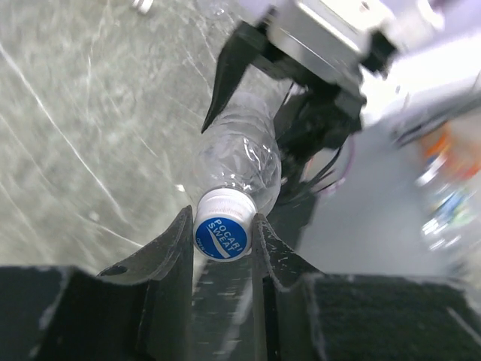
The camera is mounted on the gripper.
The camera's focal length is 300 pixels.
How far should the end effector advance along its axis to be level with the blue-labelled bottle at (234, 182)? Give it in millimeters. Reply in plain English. Projected onto the approach axis, the distance from the fingertips to the blue-labelled bottle at (234, 182) comes to 20 mm.
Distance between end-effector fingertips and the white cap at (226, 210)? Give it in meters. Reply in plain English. Straight-line range from the fingertips to the white cap at (226, 210): 0.016 m.
